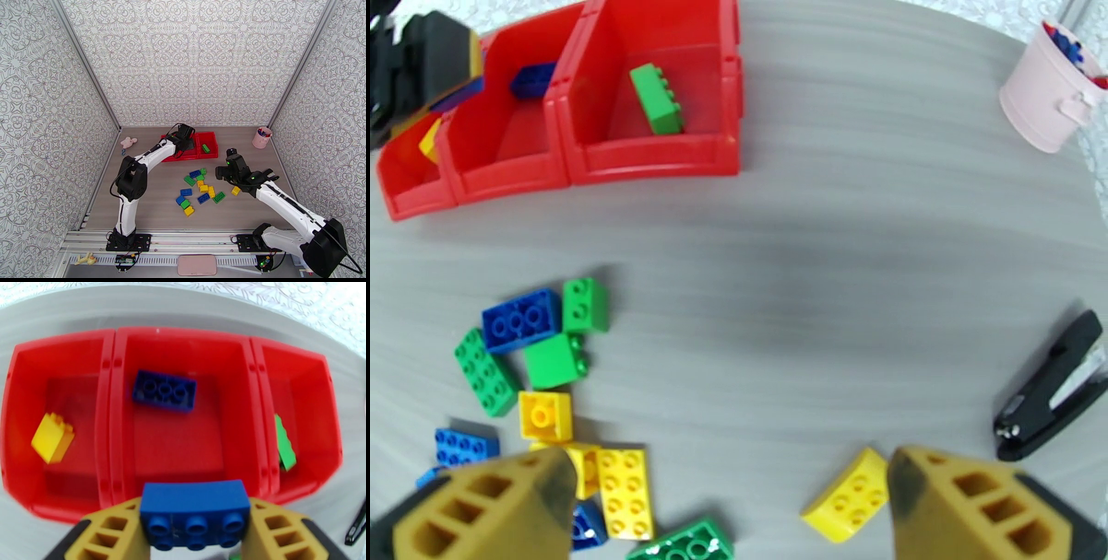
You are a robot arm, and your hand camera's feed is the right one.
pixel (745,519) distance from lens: 21 cm
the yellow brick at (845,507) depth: 19 cm
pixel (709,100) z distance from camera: 29 cm
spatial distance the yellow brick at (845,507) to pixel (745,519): 6 cm
